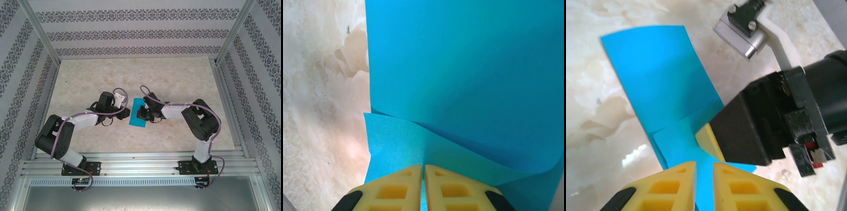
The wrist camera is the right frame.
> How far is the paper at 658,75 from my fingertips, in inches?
4.6 in
